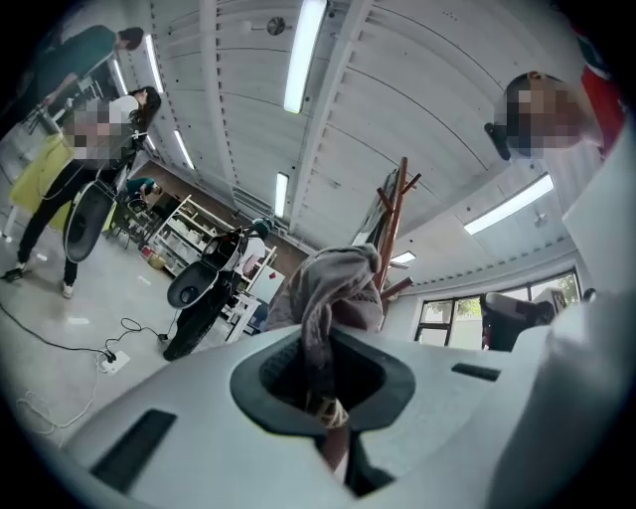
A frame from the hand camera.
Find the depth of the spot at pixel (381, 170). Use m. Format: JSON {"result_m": 1.798}
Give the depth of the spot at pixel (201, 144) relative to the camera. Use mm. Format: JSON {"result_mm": 2589}
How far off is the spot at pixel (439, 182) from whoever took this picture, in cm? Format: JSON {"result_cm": 150.5}
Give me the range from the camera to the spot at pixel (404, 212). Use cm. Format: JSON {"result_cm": 215.7}
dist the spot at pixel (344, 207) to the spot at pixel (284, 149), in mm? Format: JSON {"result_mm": 1439}
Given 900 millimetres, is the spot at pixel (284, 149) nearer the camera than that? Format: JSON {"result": false}
